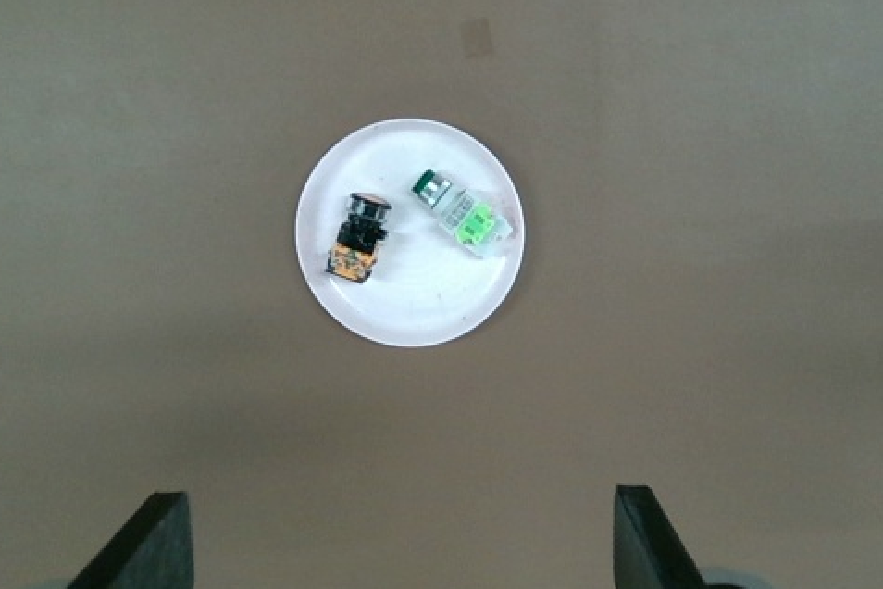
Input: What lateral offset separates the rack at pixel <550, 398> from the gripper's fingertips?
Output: rack not found
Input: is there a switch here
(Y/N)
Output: Y
